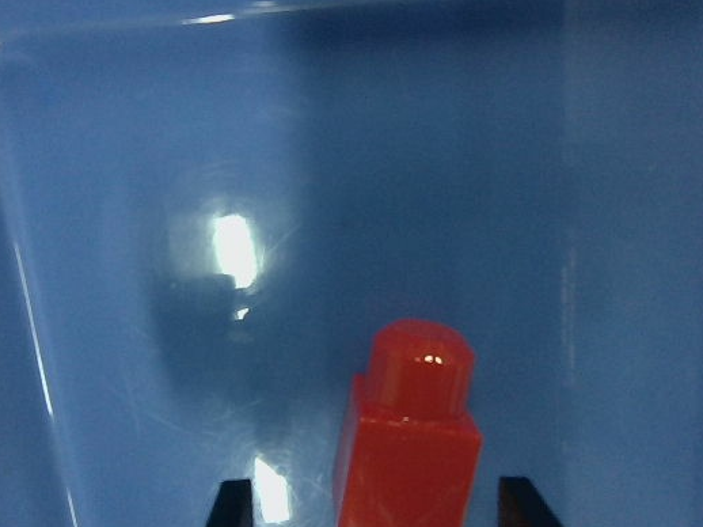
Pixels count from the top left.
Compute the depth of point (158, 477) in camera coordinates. ~210 millimetres
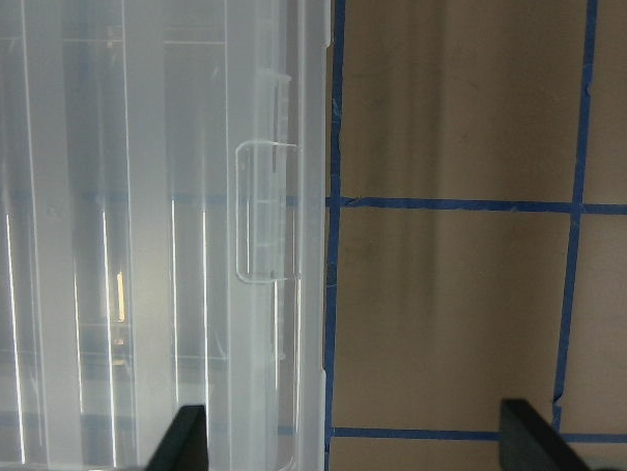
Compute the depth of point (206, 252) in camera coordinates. ~439 millimetres
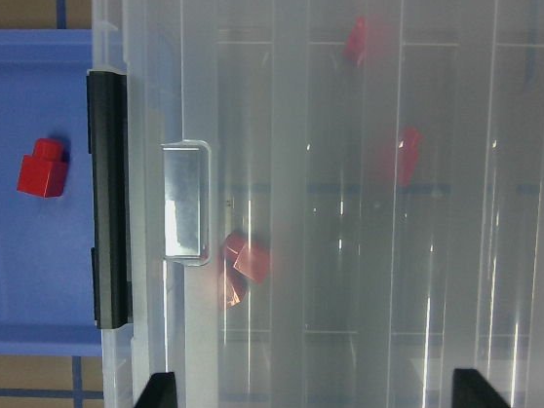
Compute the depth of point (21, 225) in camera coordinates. ~486 millimetres
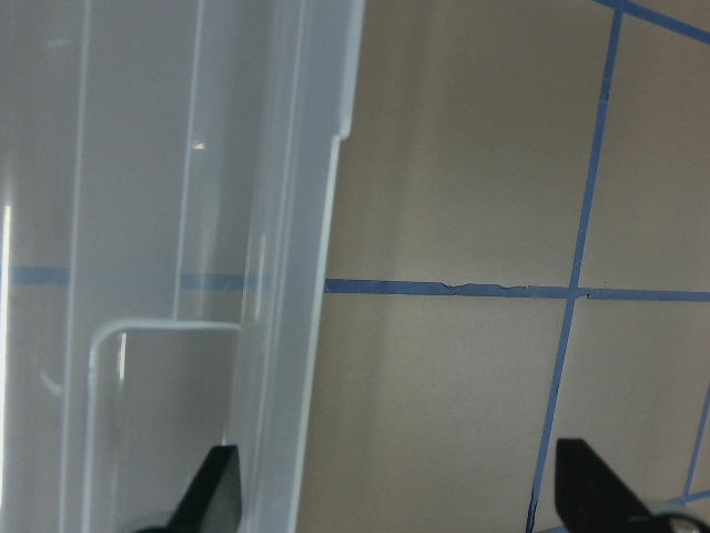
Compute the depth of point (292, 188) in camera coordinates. ~327 millimetres
